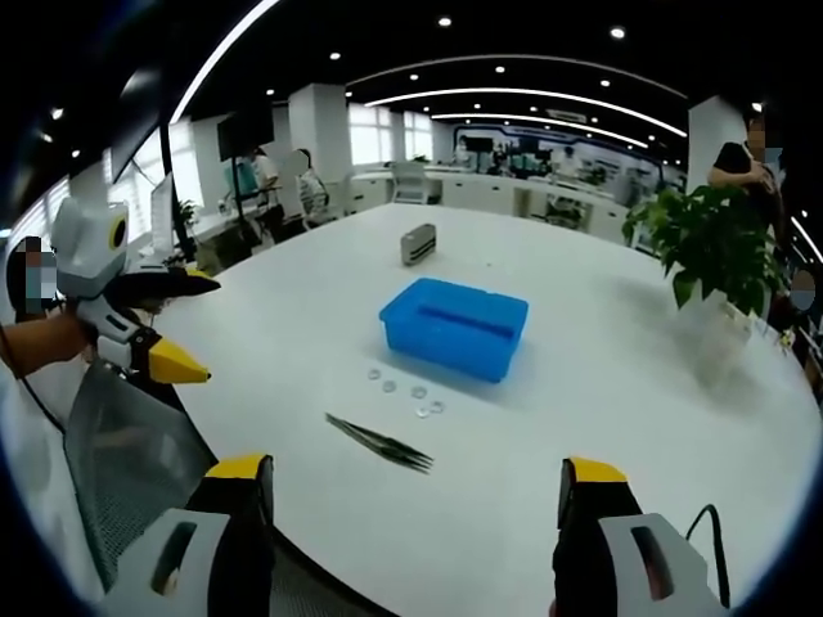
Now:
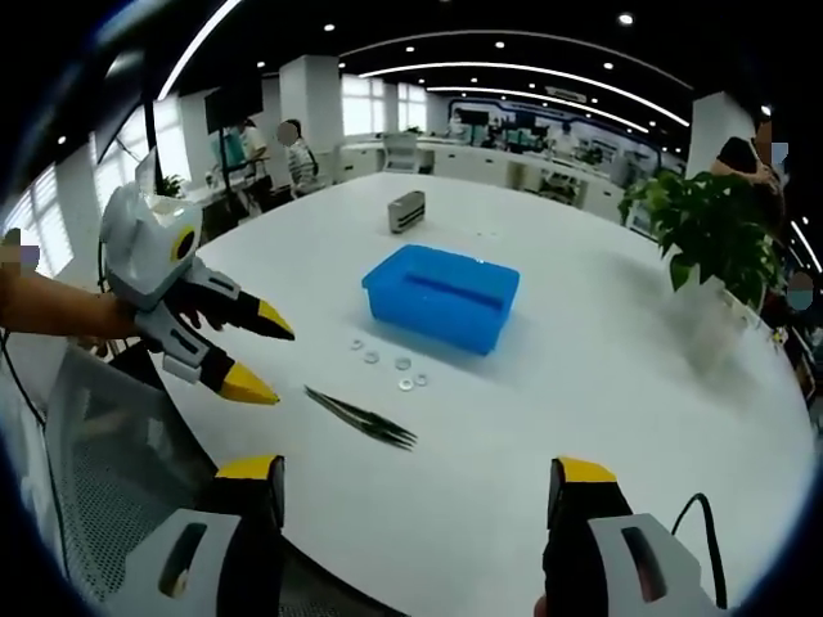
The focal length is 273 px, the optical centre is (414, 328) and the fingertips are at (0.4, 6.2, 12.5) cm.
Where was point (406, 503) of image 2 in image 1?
[422, 520]
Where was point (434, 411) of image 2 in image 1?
[449, 437]
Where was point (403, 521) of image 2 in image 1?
[418, 537]
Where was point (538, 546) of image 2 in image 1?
[547, 550]
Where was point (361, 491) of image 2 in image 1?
[379, 510]
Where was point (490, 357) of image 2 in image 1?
[502, 384]
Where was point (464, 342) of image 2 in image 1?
[477, 371]
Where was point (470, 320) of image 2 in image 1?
[481, 350]
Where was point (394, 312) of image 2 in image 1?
[410, 344]
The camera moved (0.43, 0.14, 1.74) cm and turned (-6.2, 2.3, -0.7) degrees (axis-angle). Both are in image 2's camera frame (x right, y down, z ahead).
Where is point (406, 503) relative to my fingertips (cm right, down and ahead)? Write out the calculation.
Same point in image 1: (422, 520)
Lens distortion: too large to triangulate
Estimated depth ~ 17.8 cm
Right of the camera ~ -0.6 cm
Down from the camera ~ 13.4 cm
From the fingertips = (right, down, depth) - fingertips = (-0.6, 13.4, 17.8) - (0.4, 6.2, 12.5) = (-1.0, 7.2, 5.3) cm
Between the fingers? no
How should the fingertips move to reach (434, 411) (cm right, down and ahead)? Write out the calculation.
Same point in image 1: (449, 437)
Lens distortion: small
Without the rotation = (449, 437) rotated by (6.2, -2.3, 0.7) degrees = (436, 404)
Parallax in y = 404 - 411 = -7 px, too small to triangulate
Estimated depth ~ 24.1 cm
Right of the camera ~ 1.8 cm
Down from the camera ~ 7.6 cm
From the fingertips = (right, down, depth) - fingertips = (1.8, 7.6, 24.1) - (0.4, 6.2, 12.5) = (1.4, 1.4, 11.6) cm
Between the fingers? no
